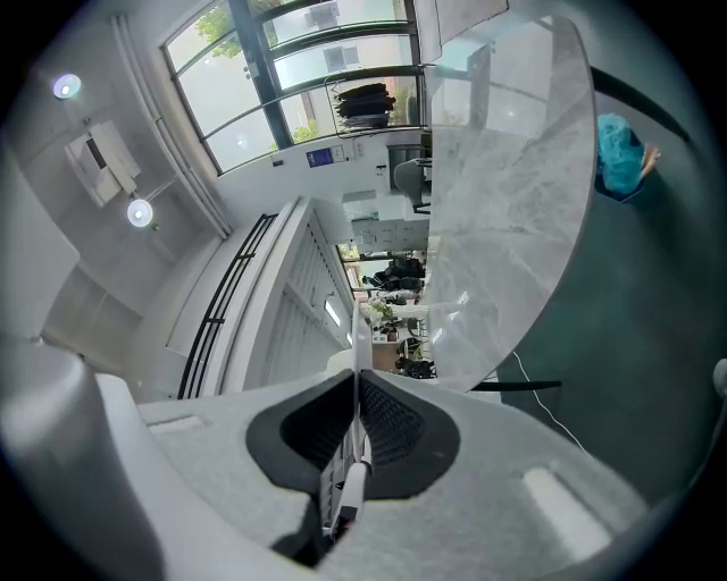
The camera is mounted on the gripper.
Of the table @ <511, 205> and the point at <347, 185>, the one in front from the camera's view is the table @ <511, 205>.
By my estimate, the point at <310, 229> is 3.97 meters from the camera.
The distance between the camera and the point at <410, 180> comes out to 1.55 meters.
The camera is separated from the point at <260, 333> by 1.79 meters.
